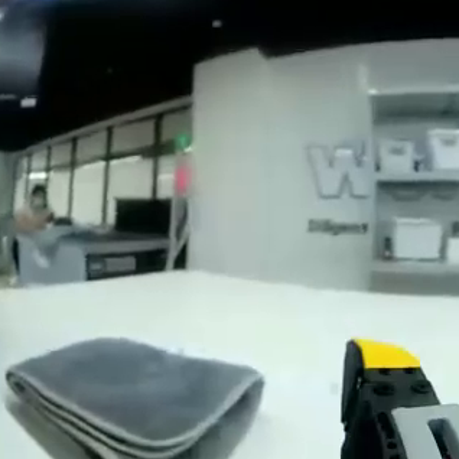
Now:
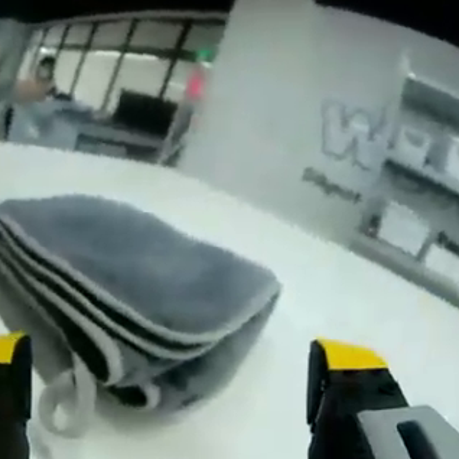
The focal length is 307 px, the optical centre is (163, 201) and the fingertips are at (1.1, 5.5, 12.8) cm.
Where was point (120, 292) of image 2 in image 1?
[115, 420]
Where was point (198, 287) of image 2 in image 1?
[183, 396]
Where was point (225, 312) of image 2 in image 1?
[203, 413]
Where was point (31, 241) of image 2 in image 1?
[48, 392]
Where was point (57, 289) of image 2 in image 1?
[72, 423]
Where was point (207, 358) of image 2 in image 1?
[195, 448]
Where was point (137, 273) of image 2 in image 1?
[130, 401]
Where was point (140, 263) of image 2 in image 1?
[134, 390]
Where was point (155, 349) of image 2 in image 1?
[145, 454]
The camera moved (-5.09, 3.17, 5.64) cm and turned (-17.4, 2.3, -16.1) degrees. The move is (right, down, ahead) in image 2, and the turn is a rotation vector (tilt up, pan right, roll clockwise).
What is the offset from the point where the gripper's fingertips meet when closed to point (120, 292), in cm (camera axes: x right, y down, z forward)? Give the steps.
Same point in image 1: (115, 420)
Lens distortion: too large to triangulate
Depth ~ 14.3 cm
Right of the camera ~ -2.1 cm
Down from the camera ~ 4.4 cm
Offset = (right, down, depth) - fingertips = (-2.1, 4.4, 14.3) - (1.1, 5.5, 12.8) = (-3.2, -1.1, 1.5) cm
Between the fingers? no
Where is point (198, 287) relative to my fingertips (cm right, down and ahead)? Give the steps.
Same point in image 1: (183, 396)
Lens distortion: too large to triangulate
Depth ~ 17.4 cm
Right of the camera ~ 2.1 cm
Down from the camera ~ 5.1 cm
Offset = (right, down, depth) - fingertips = (2.1, 5.1, 17.4) - (1.1, 5.5, 12.8) = (1.0, -0.4, 4.6) cm
Between the fingers? no
